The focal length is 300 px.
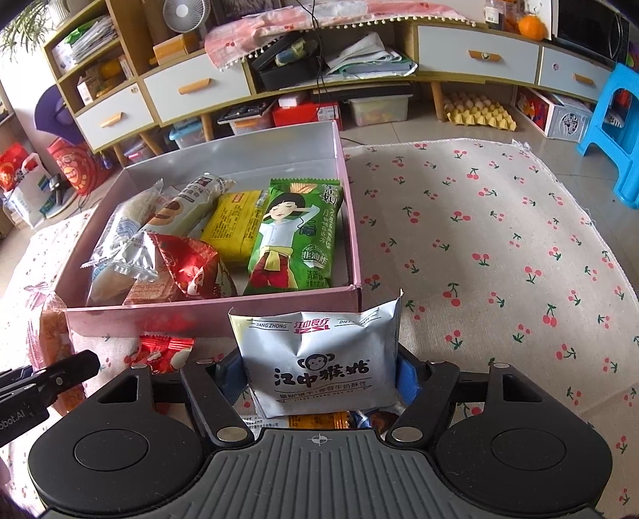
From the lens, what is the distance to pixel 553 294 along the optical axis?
0.539ft

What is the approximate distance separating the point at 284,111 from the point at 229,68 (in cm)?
24.3

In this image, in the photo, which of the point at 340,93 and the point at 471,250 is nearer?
the point at 471,250

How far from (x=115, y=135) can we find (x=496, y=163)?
1254 millimetres

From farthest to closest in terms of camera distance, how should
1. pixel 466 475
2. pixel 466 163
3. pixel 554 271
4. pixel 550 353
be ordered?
pixel 466 163, pixel 554 271, pixel 550 353, pixel 466 475

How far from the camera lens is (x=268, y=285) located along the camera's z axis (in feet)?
0.543

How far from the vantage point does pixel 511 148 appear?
0.860 feet

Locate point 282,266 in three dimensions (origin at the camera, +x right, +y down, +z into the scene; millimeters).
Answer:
(-21, -5, 162)

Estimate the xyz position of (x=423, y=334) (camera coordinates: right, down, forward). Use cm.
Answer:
(6.2, 3.6, 16.9)

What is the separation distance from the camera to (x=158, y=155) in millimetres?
1021

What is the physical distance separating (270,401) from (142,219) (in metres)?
0.216

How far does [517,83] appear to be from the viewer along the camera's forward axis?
0.713 meters

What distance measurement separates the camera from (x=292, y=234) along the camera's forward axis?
171mm

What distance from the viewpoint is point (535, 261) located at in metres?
0.183

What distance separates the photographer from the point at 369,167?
271 millimetres

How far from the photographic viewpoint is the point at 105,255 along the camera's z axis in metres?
0.196

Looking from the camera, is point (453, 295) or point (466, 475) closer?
point (466, 475)

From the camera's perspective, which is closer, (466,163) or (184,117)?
(466,163)

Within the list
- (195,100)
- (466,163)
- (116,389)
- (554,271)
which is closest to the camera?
(116,389)

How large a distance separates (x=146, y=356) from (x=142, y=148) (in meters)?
1.173

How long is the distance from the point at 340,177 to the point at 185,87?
898 mm

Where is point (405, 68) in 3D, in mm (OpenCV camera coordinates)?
(260, -633, 724)

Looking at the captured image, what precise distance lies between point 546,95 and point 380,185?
44.67 inches
